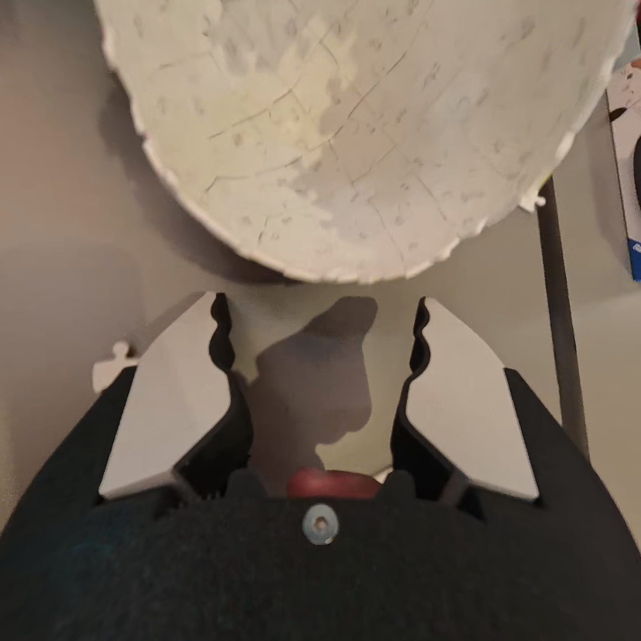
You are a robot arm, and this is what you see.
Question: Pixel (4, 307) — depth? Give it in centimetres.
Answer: about 12 cm

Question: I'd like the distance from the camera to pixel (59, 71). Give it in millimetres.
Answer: about 130 mm

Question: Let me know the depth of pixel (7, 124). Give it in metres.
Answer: about 0.12 m

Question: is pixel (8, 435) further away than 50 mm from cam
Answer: yes

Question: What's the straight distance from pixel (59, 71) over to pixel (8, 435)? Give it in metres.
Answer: about 0.15 m

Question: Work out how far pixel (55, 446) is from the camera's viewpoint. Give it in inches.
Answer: about 5 in

